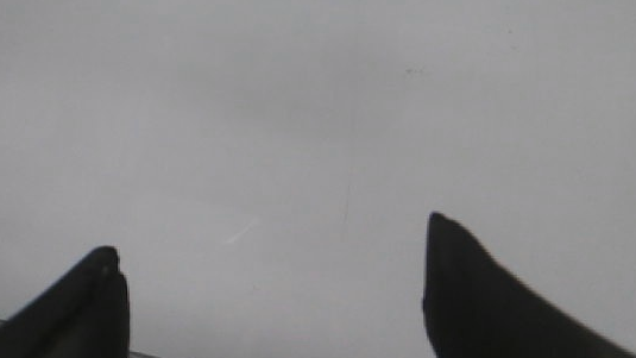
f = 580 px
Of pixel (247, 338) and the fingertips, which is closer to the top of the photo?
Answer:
the fingertips
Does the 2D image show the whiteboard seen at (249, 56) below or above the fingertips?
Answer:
above
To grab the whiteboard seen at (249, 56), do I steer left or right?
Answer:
left
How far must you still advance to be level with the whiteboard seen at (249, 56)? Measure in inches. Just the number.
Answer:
9.2
